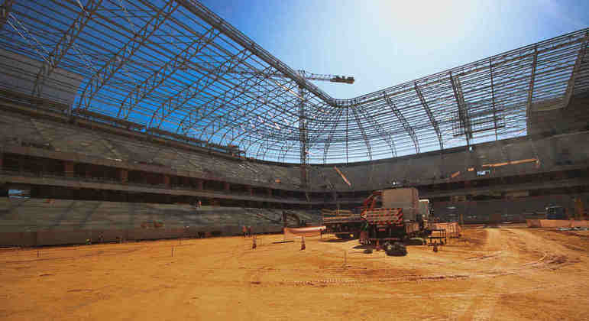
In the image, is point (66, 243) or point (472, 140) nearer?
point (66, 243)

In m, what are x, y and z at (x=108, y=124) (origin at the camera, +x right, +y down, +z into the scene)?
(-25.95, -5.07, 40.25)

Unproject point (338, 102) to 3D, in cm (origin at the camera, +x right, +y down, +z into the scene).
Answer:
(746, -972, 4850)

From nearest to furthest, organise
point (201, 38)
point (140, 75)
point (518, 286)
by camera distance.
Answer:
1. point (518, 286)
2. point (201, 38)
3. point (140, 75)

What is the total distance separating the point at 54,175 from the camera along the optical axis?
96.2 ft

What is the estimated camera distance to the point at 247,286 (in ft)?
23.0

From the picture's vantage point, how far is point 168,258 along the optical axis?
1316 cm

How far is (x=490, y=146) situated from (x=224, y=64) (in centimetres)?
5042

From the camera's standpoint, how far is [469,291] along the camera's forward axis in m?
6.03

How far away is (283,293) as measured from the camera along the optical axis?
630 centimetres

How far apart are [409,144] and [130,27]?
51422 millimetres

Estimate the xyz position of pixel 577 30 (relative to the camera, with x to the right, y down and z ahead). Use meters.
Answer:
(27.86, -12.73, 28.30)

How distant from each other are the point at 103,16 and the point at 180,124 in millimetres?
23280

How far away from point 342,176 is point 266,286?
196ft

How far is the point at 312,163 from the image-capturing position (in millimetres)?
68312

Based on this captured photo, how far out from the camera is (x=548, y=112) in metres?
46.9

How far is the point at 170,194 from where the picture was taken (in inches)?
1596

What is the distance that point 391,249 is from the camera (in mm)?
11898

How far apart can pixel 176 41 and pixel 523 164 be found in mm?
55727

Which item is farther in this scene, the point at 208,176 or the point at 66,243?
the point at 208,176

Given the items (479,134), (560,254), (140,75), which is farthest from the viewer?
(479,134)

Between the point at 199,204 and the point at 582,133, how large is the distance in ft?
200

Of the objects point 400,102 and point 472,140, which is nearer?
point 400,102
